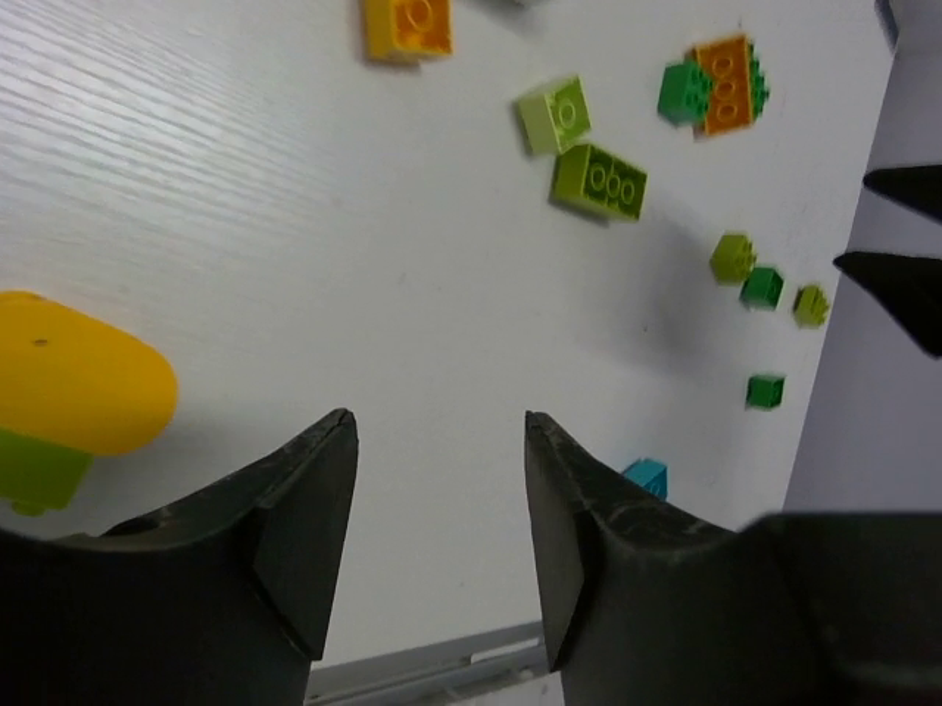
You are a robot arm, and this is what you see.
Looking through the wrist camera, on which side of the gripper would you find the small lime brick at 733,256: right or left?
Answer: right
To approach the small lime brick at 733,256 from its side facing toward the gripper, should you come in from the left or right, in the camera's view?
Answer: left
